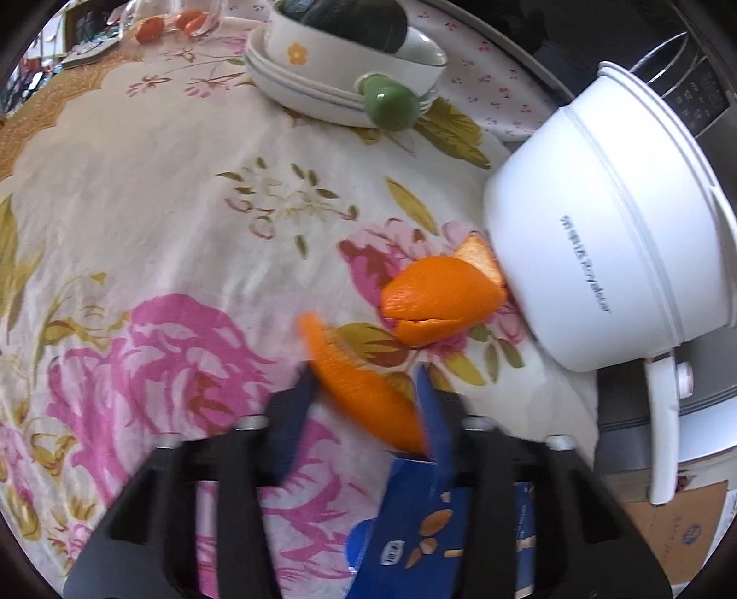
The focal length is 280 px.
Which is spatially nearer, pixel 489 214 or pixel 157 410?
pixel 157 410

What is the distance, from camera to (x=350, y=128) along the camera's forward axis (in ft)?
0.63

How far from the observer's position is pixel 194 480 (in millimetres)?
57

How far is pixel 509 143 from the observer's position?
30.1 cm

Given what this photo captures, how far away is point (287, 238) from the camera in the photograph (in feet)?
0.47

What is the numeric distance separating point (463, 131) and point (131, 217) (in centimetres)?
31.9

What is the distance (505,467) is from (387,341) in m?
0.10

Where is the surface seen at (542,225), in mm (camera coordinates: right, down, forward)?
(111, -48, 151)

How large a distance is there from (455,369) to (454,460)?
95mm

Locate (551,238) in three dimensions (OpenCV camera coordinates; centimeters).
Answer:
(11.4, -3.9, 14.7)

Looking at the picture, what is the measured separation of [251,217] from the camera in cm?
13.8

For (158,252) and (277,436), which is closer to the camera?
(277,436)

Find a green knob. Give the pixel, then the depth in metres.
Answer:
(386, 105), 0.124 metres

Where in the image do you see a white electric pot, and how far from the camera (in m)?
[599, 258], 0.121 m

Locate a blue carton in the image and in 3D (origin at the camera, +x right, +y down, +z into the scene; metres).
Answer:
(414,530), at (0.020, 0.096, 0.089)

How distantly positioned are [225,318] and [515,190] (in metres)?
0.20

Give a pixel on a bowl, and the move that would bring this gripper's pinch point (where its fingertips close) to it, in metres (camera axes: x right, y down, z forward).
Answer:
(323, 87), offset (-0.030, -0.172, 0.013)

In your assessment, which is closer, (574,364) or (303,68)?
(303,68)

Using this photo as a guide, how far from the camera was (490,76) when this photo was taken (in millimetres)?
239

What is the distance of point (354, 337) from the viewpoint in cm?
13.9

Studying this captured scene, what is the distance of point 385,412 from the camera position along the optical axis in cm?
11.6
